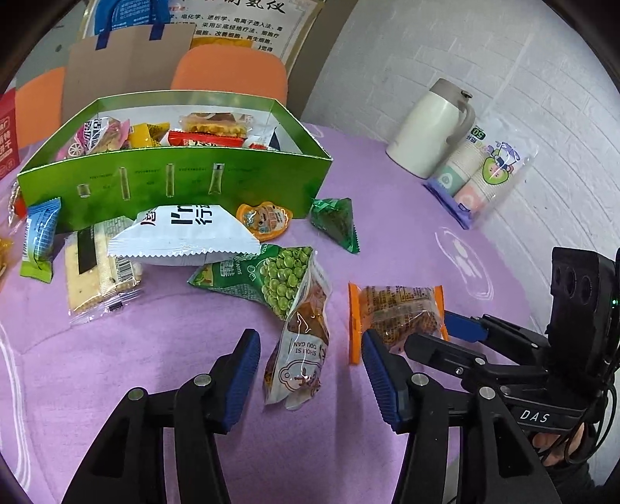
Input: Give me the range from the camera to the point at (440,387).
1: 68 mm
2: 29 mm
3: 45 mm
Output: 1
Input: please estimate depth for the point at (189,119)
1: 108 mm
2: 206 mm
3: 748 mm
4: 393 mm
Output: 2
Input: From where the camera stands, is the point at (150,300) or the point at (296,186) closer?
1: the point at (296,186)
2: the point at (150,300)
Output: 2
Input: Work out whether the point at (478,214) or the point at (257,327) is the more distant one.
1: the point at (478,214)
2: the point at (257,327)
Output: 1
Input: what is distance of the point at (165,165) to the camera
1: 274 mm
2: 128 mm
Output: 2
